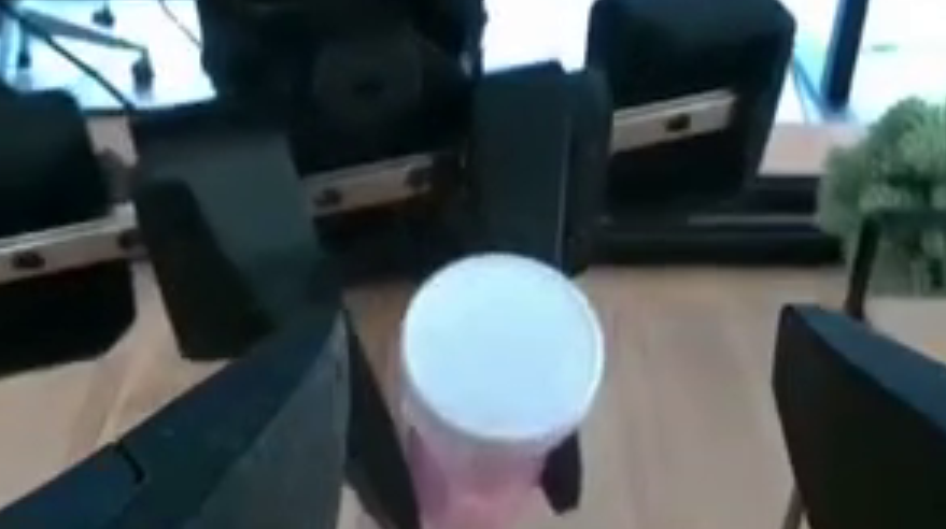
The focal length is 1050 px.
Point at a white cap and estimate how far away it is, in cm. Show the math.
Pixel: (498, 327)
Edge pixels: (401, 349), (602, 349)
Apparent size = 602 - 401 = 201 px
Physical size ~ 2.9 cm
Distance from the camera = focal length * physical size / apparent size = 1050 * 2.9 / 201 = 15.1 cm
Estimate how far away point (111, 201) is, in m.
0.20
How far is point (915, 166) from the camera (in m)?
0.48
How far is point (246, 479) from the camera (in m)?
0.07
